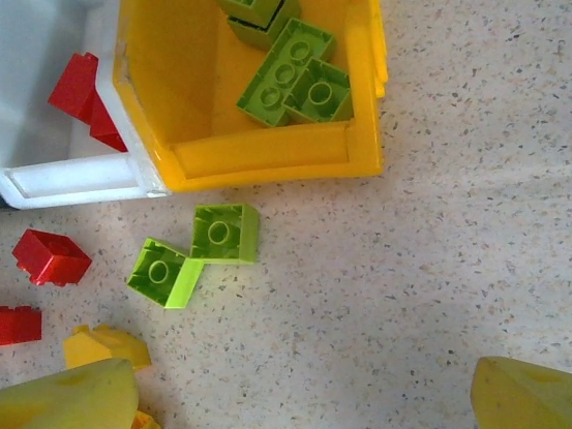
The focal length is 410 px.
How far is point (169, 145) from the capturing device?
214mm

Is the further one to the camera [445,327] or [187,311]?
[187,311]

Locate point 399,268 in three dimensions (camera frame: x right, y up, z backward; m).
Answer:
(0.059, -0.028, -0.207)

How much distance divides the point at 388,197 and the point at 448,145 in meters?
0.042

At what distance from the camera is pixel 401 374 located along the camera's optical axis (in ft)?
0.641

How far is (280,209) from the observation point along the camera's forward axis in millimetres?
238

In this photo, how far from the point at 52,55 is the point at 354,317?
0.914ft

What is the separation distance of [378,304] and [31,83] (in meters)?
0.268

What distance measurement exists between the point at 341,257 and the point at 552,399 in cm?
15.4

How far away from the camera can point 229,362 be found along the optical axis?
0.228m

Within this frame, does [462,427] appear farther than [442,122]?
No

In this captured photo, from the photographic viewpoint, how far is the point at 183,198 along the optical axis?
10.35 inches

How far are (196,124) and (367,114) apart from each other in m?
0.111

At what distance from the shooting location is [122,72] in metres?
0.193

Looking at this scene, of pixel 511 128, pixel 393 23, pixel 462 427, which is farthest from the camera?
pixel 393 23

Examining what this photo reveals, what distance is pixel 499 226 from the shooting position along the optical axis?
0.195 metres

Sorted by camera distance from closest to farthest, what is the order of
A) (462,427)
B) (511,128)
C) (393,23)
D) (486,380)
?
(486,380) → (462,427) → (511,128) → (393,23)

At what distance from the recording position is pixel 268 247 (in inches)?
9.26

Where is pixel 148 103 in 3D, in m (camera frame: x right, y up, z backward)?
(-0.068, 0.055, -0.204)

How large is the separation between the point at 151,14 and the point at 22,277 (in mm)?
211

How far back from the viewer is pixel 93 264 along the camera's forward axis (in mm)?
277

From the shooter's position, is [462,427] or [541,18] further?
[541,18]

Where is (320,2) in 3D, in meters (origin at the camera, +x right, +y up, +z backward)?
(0.021, 0.133, -0.256)
